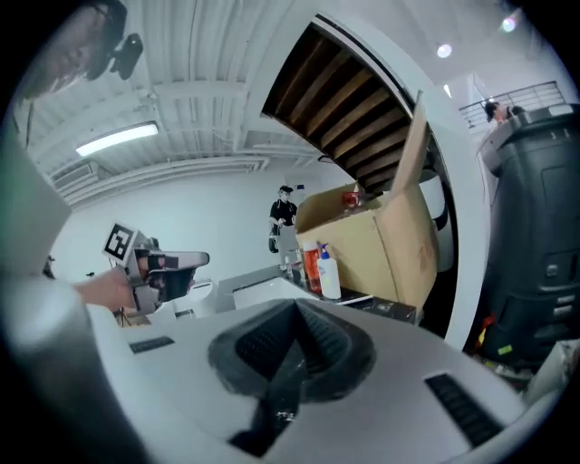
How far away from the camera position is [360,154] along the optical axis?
5.875 ft

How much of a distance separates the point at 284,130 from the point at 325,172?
196.1 centimetres

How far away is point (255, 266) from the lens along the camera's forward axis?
2518 mm

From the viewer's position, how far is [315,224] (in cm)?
85.7

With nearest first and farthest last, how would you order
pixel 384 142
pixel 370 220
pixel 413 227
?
pixel 370 220
pixel 413 227
pixel 384 142

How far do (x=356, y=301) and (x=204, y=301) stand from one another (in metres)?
2.508

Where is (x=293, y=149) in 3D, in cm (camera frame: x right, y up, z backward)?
(-3.2, 156.3, -239.2)

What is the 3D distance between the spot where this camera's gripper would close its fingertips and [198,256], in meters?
0.201

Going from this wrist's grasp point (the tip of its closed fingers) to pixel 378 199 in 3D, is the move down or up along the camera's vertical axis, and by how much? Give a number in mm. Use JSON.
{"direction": "up", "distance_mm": 255}

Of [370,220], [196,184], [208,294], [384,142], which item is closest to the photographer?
[370,220]

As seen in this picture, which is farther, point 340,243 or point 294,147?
point 294,147

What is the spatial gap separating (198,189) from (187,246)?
1.074 meters

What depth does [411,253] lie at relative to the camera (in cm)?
33.1

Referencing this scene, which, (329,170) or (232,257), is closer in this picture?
(232,257)

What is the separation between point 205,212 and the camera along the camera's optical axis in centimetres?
225.6

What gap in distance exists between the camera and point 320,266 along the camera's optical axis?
18.78 inches

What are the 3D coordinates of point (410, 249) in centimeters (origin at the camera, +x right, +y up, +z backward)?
(33.6, -5.6, -32.8)

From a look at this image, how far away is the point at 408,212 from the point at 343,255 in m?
0.255

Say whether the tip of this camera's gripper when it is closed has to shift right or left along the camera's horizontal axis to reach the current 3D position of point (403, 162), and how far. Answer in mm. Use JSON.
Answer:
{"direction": "right", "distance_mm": 222}

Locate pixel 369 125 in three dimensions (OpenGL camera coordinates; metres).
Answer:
(0.933, 1.320, -1.339)

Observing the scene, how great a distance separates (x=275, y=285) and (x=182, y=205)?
2.491 metres

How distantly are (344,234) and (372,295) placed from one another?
0.233m

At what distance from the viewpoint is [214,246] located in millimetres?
2255

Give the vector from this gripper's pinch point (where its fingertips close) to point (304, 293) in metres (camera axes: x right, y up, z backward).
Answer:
(0.048, -0.225, -0.470)

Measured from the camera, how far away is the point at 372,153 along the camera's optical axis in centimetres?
163.9

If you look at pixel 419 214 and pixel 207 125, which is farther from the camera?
pixel 207 125

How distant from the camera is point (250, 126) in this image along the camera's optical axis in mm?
1581
